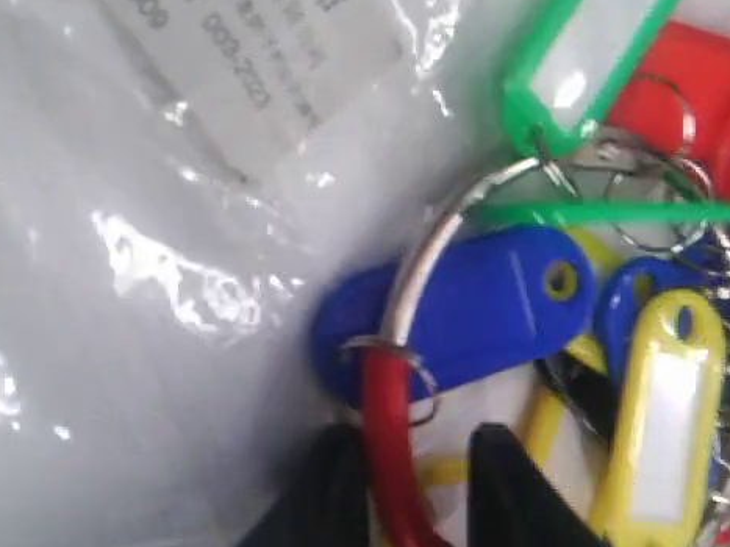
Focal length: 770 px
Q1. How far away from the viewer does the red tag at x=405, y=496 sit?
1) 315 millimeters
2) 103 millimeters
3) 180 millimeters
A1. 2

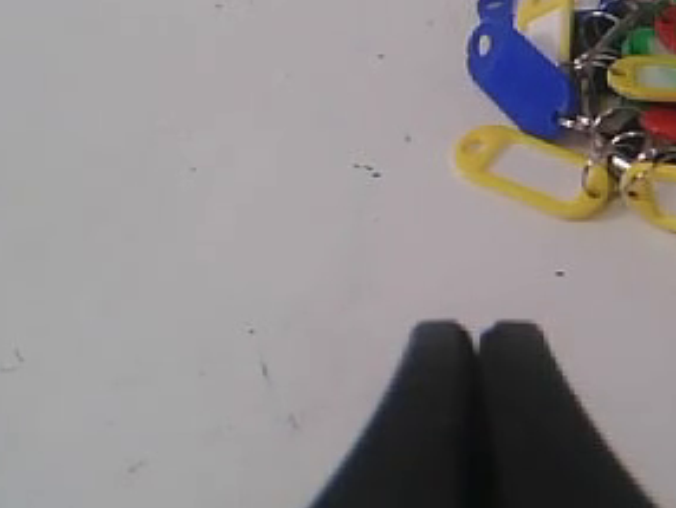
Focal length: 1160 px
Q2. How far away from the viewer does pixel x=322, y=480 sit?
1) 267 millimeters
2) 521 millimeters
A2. 1

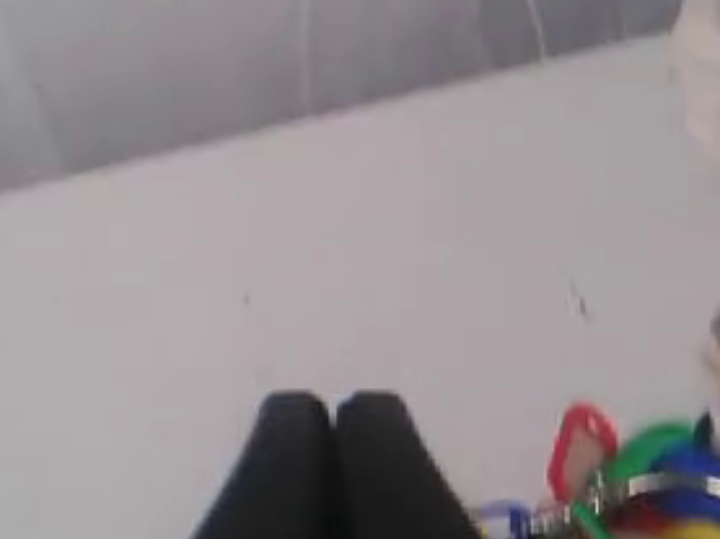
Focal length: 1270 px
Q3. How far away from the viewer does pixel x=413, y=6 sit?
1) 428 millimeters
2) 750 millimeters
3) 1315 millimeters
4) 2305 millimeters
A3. 2

